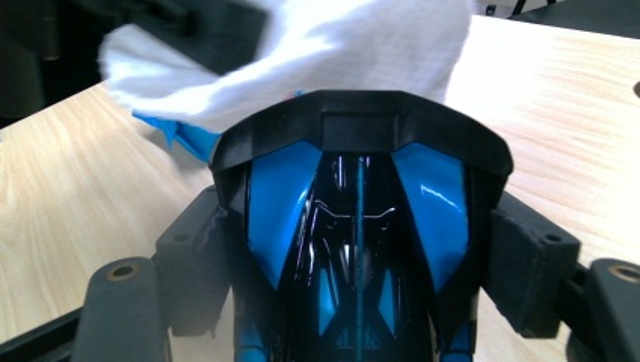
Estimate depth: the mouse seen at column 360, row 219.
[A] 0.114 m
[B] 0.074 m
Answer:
B
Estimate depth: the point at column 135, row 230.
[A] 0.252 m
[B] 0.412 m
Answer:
A
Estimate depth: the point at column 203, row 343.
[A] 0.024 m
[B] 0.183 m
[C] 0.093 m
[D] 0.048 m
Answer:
B
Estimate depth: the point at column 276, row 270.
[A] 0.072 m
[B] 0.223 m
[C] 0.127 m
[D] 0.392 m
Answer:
A
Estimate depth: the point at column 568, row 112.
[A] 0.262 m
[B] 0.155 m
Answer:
A
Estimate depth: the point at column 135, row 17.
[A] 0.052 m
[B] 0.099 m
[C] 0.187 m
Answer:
B
